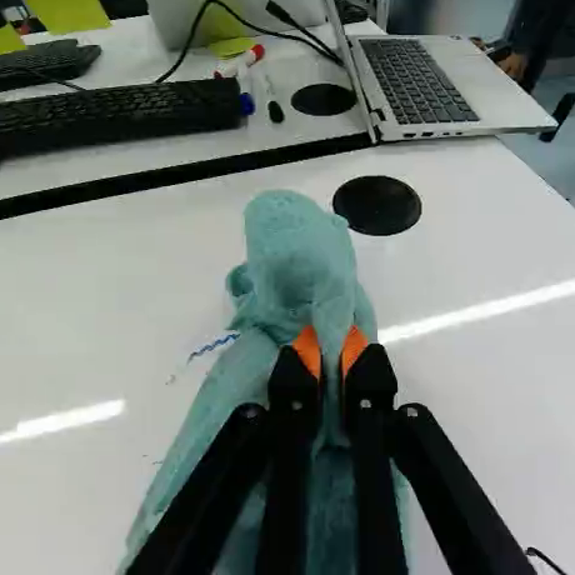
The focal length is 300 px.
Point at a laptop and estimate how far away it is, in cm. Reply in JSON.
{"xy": [423, 85], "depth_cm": 40.9}
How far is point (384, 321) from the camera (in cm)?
22.8
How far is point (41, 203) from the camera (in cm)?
31.2
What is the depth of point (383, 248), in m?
0.270
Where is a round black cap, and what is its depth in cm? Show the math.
Location: (378, 204)
Edges: (333, 205), (421, 205)
Size in pixels = 421 - 333 = 88 px
True size ≈ 8.9 cm
Distance from the camera = focal length * true size / size in pixels = 300 * 8.9 / 88 = 30.3 cm
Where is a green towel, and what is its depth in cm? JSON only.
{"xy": [299, 256], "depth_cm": 15.3}
